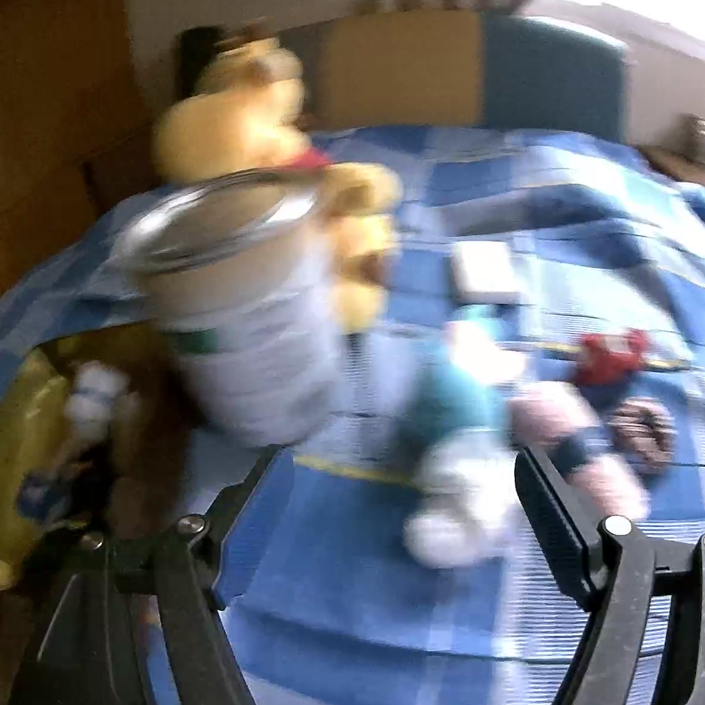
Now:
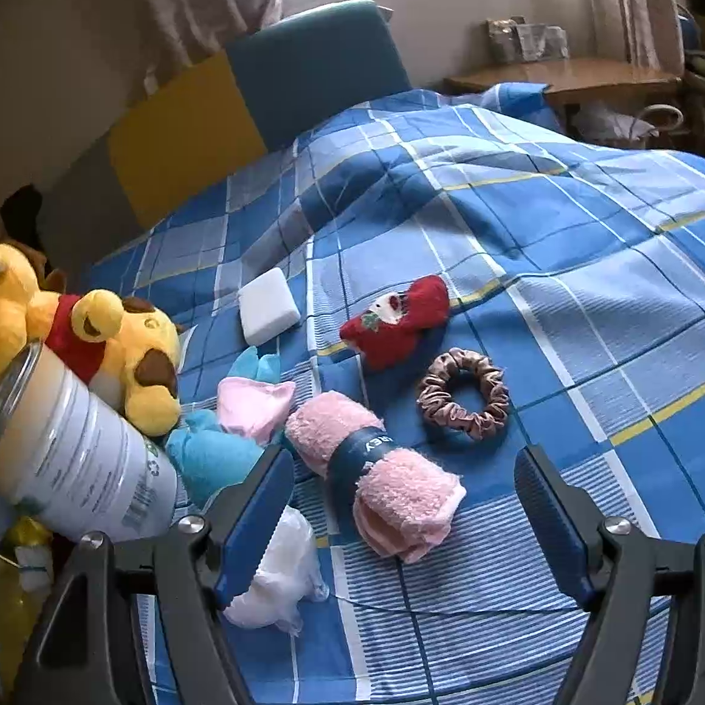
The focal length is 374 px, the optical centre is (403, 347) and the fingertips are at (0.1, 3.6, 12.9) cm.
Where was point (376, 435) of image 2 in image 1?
[601, 436]
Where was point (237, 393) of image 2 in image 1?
[475, 341]
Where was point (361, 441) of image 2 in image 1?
[589, 436]
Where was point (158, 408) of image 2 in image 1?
[366, 312]
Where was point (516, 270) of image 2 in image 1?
[693, 361]
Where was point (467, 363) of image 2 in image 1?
[653, 413]
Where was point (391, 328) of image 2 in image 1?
[613, 357]
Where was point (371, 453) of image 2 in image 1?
[592, 448]
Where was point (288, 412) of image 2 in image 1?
[515, 381]
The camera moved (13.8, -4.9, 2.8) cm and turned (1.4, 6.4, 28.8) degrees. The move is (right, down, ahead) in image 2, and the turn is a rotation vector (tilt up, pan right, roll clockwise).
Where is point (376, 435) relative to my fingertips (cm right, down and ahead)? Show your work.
Match in image 1: (601, 436)
Lens distortion: too large to triangulate
Depth by eye ≈ 21.4 cm
Right of the camera ≈ -1.6 cm
Down from the camera ≈ 5.2 cm
From the fingertips = (right, down, depth) - fingertips = (-1.6, 5.2, 21.4) - (0.1, 3.6, 12.9) = (-1.7, 1.6, 8.5) cm
Between the fingers? no
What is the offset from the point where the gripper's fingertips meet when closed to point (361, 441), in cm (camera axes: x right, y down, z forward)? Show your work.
Match in image 1: (589, 436)
Lens distortion: too large to triangulate
Depth by eye ≈ 20.8 cm
Right of the camera ≈ -2.4 cm
Down from the camera ≈ 5.4 cm
From the fingertips = (right, down, depth) - fingertips = (-2.4, 5.4, 20.8) - (0.1, 3.6, 12.9) = (-2.5, 1.8, 7.9) cm
Between the fingers? no
